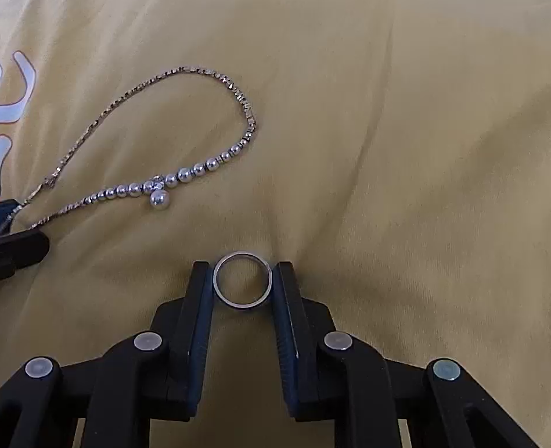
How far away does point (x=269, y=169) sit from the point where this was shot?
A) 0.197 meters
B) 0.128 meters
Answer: B) 0.128 meters
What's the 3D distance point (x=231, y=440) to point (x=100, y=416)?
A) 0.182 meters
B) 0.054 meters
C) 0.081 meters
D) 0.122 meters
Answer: B) 0.054 meters
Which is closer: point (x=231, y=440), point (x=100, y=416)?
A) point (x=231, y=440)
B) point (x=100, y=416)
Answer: B) point (x=100, y=416)
